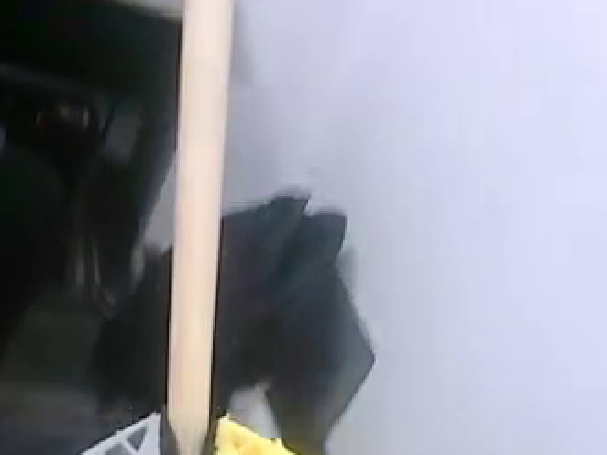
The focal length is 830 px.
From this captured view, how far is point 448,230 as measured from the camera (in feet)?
3.57

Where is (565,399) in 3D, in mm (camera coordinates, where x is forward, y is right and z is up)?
(879, 273, -179)

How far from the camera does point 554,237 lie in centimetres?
93.1

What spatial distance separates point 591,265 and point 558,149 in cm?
14.2

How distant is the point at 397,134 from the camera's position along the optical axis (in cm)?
122.3

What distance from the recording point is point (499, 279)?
0.99 m

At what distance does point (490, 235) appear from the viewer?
1017 millimetres

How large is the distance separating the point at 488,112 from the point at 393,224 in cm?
21.7

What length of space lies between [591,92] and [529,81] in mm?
100

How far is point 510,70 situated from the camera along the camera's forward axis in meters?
1.04

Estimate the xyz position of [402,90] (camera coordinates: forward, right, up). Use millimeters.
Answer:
(1231, 142, 197)

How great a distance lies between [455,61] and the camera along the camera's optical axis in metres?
1.14

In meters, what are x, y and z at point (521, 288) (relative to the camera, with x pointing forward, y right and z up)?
(0.959, 0.247, -0.070)

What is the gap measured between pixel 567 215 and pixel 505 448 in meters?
0.27

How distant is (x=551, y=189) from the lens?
948 millimetres

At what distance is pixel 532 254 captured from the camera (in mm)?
954
